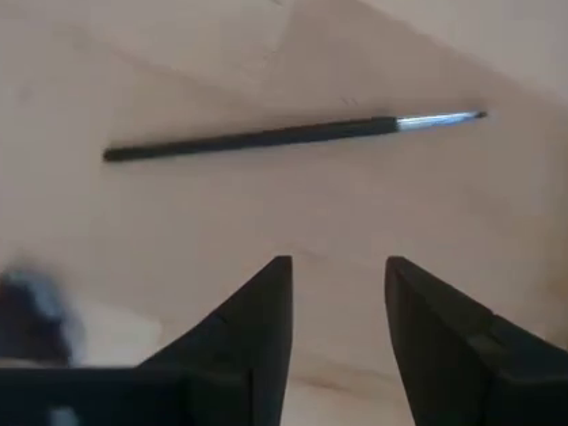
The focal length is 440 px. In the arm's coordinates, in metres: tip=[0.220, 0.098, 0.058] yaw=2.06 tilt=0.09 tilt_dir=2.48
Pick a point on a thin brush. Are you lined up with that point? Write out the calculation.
Thin brush: pixel (294, 134)
Spot straight below the gripper: (319, 195)
Gap right in the picture ≈ -0.010 m
Gap up in the picture ≈ 0.024 m
Picture right, in the arm's axes = (cos(yaw), sin(yaw)) = (cos(2.06), sin(2.06)) = (-0.470, 0.883)
Picture up, in the arm's axes = (-sin(yaw), cos(yaw)) = (-0.883, -0.470)
Move = gap right · picture right + gap up · picture up = -0.010 · (-0.470, 0.883) + 0.024 · (-0.883, -0.470) = (-0.016, -0.020) m
Target = tip + move = (0.220, 0.098) + (-0.016, -0.020) = (0.204, 0.078) m
Length of the move = √((-0.016)² + (-0.020)²) = 0.026 m
Lined up (within 0.02 m)? 0.026 ≥ 0.02, so no
